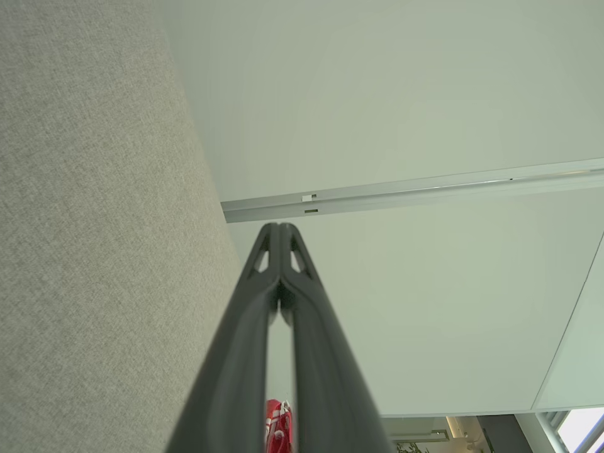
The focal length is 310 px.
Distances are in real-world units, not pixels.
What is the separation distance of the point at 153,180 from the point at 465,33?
24.63 inches

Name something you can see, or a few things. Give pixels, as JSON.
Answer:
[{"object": "garment", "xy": [278, 427]}]

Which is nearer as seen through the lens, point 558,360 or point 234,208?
point 234,208

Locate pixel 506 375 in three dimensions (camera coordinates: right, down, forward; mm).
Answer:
(707, 517, 1136)

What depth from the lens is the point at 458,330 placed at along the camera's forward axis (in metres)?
1.02

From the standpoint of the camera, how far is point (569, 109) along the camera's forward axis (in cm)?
65.1

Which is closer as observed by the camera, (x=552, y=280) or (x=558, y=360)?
(x=552, y=280)

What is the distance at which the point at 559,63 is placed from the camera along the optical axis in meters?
0.60

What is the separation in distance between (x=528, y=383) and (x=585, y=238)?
625 millimetres

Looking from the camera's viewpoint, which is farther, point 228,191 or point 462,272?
point 462,272

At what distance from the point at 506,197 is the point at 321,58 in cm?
54.0

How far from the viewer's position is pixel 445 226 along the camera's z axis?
2.676 feet

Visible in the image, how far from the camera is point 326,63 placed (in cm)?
60.4

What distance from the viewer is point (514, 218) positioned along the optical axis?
0.80m

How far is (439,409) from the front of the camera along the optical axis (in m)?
1.25

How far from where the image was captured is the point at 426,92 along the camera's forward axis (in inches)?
24.96

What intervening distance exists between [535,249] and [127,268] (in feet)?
3.18

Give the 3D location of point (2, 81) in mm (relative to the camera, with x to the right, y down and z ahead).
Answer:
(-143, -70, 124)
